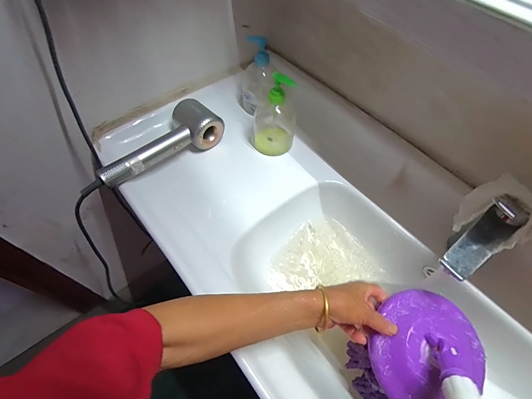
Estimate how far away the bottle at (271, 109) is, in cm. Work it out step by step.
Edge pixels: (278, 72), (272, 156)
Physical span ≈ 16.5 cm
Apparent span = √((278 - 272)² + (156 - 72)²) = 84 px
Focal length ≈ 290 px
Depth = focal length × physical span / apparent span = 290 × 16.5 / 84 = 57.0 cm
